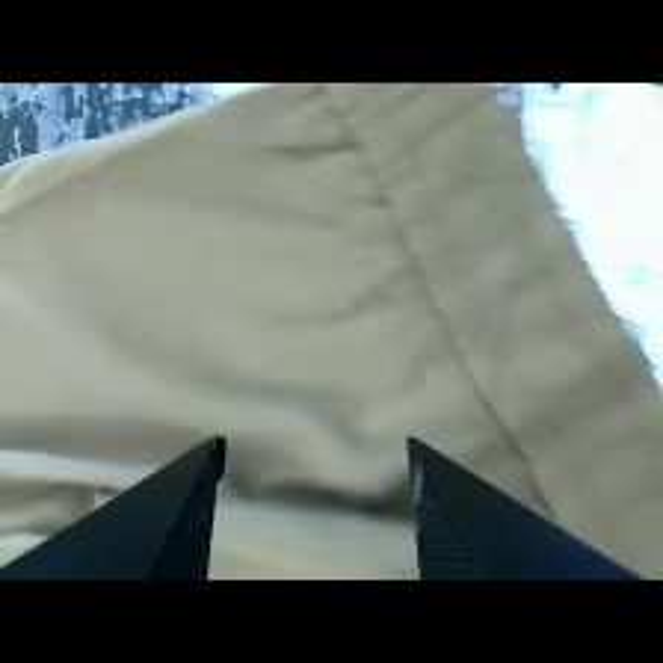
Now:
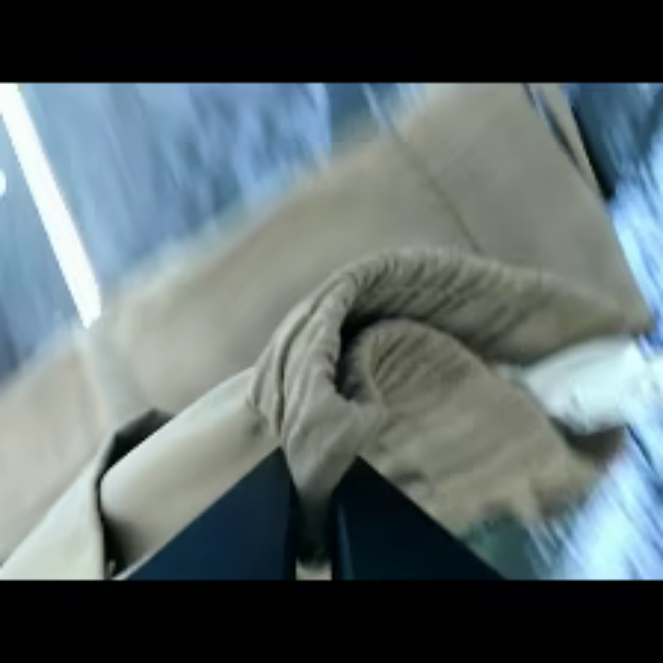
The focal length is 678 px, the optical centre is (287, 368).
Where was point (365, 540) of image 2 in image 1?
on the gripper
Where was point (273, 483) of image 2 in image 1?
on the gripper
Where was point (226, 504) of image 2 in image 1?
on the gripper
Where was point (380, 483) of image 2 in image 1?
on the gripper
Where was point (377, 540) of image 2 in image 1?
on the gripper
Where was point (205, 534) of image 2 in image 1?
on the gripper
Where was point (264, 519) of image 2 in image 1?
on the gripper
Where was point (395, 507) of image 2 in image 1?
on the gripper
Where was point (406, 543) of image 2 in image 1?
on the gripper
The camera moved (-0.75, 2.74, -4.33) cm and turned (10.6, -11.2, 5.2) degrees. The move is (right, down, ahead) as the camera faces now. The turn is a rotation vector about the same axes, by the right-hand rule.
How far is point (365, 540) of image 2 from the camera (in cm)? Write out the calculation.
In image 1: it moves with the camera, so can't triangulate
Estimated depth: about 11.3 cm
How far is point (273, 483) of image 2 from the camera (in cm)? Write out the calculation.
In image 1: it moves with the camera, so can't triangulate
Estimated depth: about 13.5 cm
